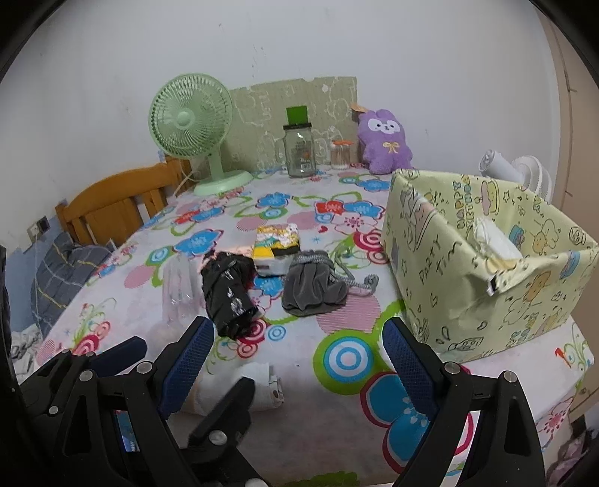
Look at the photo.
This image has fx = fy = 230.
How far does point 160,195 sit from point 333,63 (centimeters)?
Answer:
About 72.5 cm
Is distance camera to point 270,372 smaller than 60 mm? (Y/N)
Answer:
N
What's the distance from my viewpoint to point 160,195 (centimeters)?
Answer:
About 71.1 cm
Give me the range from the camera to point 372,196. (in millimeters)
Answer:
About 412 mm
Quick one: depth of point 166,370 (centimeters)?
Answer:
About 6.8 cm
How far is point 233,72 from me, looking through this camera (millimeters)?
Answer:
About 511 mm
